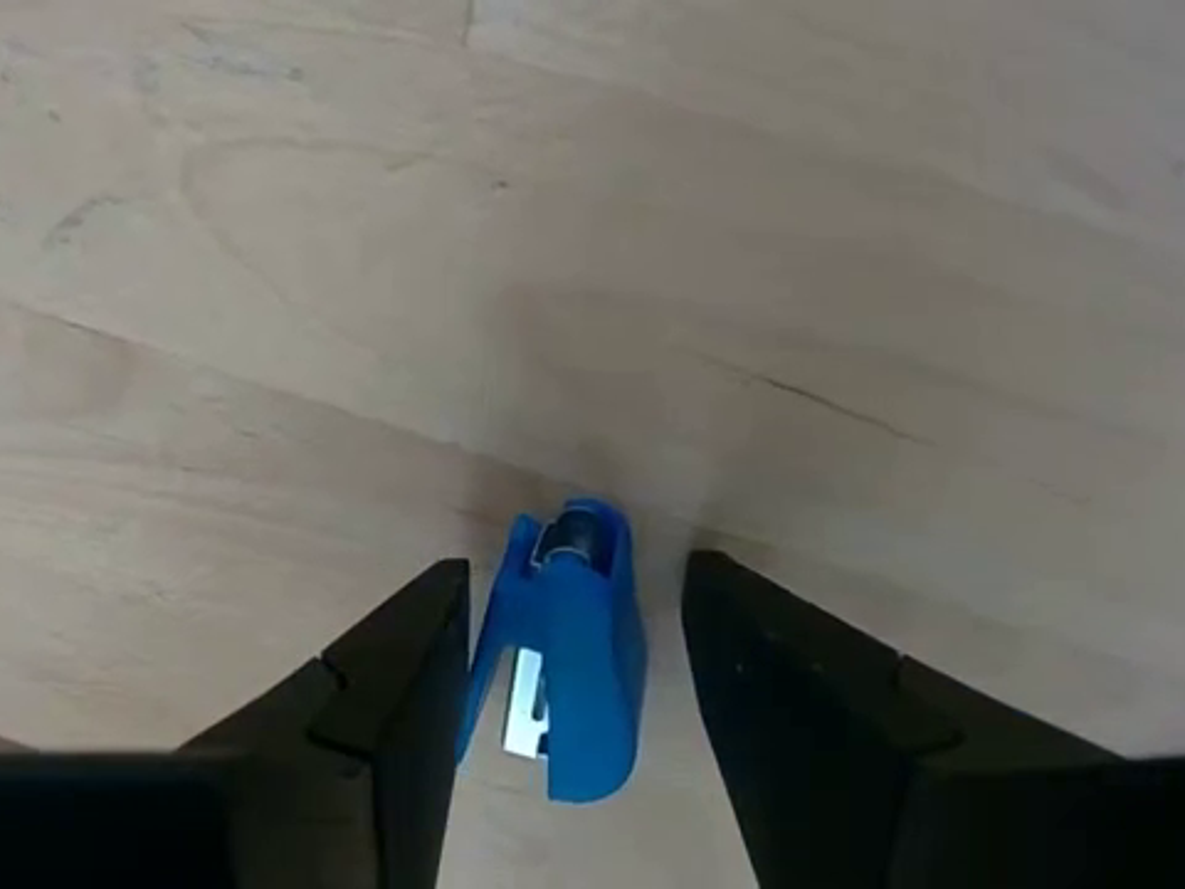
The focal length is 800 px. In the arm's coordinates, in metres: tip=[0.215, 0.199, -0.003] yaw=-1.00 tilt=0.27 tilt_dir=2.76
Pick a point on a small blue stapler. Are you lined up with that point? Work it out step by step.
Small blue stapler: at (564, 655)
Going straight down, the gripper lands at: (574, 584)
Gap right in the image ≈ 0.001 m
Gap up in the image ≈ 0.002 m
Image right, in the arm's axes = (cos(yaw), sin(yaw)) = (cos(-1.00), sin(-1.00)) = (0.540, -0.841)
Image up, in the arm's axes = (-sin(yaw), cos(yaw)) = (0.841, 0.540)
Move = gap right × image right + gap up × image up = 0.001 × (0.540, -0.841) + 0.002 × (0.841, 0.540) = (0.002, 0.000) m
New position = tip + move = (0.215, 0.199) + (0.002, 0.000) = (0.217, 0.199) m
Length of the move = √(0.002² + 0.000²) = 0.002 m
Lined up (within 0.02 m)? 0.002 < 0.02, so yes
